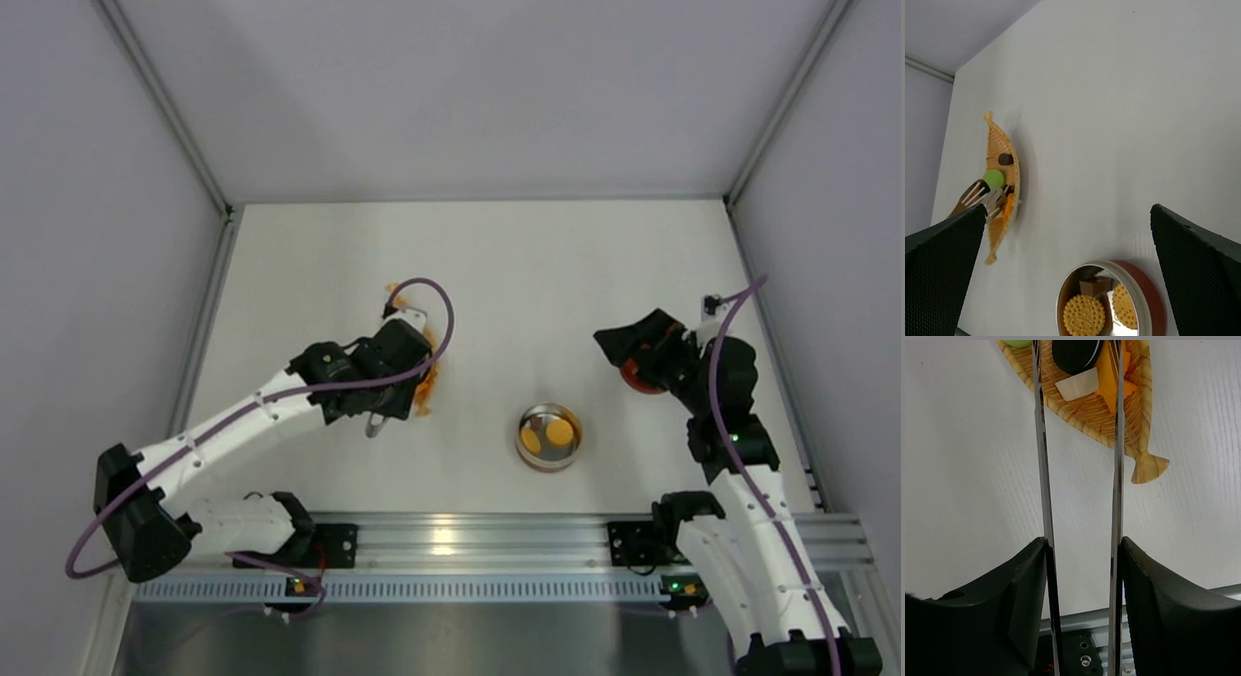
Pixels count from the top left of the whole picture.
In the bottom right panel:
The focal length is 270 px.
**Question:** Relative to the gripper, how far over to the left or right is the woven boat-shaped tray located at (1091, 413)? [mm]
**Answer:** Right 7mm

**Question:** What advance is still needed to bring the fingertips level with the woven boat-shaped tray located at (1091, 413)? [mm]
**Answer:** 127mm

